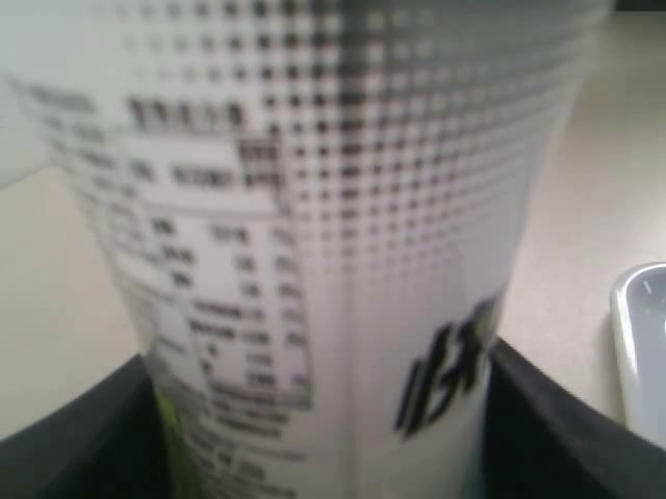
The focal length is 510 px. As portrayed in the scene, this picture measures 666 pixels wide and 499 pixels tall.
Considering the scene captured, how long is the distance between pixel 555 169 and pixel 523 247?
0.279 feet

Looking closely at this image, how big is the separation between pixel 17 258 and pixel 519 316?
24.8 centimetres

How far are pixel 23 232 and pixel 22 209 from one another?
1.24 inches

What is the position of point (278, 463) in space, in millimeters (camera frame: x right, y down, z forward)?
(-7, 32, 70)

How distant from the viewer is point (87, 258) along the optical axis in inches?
10.42

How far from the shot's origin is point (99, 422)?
7.0cm

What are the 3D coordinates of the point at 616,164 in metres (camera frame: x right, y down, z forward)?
(0.165, -0.036, 0.299)

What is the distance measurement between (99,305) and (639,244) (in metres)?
0.244

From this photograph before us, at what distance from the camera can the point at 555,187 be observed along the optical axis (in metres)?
0.283

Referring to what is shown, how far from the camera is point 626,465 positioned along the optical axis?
0.063 meters

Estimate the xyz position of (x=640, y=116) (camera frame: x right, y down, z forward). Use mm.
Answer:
(211, -75, 352)

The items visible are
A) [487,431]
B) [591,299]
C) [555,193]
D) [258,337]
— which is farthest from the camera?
[555,193]

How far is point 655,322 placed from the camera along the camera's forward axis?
18.9 centimetres

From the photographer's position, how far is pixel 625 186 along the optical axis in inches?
10.93

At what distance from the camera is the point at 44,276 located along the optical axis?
254 mm

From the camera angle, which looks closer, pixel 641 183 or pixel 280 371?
pixel 280 371

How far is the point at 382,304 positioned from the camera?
2.41 inches

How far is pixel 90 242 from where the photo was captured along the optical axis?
277 mm

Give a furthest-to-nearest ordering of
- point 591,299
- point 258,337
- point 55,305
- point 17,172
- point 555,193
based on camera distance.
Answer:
point 17,172, point 555,193, point 55,305, point 591,299, point 258,337

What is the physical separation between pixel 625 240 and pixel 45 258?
28.5 centimetres

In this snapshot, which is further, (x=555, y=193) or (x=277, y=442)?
(x=555, y=193)

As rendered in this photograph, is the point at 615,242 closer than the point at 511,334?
No

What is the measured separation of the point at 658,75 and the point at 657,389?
348 millimetres
